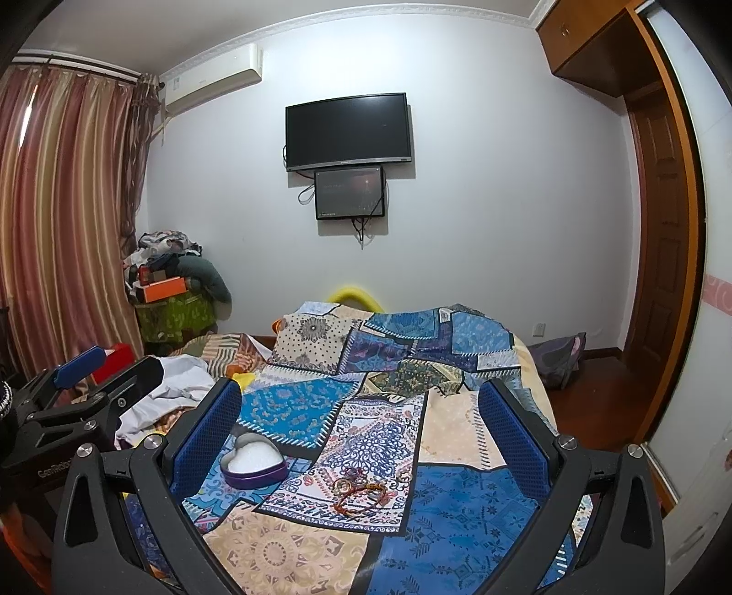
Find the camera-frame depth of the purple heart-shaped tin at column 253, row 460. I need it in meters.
roughly 0.363m

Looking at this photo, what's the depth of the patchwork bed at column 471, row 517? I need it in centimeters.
roughly 22.8cm

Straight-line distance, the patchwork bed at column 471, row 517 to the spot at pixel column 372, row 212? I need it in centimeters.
roughly 148.0cm

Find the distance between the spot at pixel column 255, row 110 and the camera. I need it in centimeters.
roughly 149.1cm

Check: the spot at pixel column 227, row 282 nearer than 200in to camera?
yes

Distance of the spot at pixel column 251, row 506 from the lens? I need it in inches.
roughly 11.3in

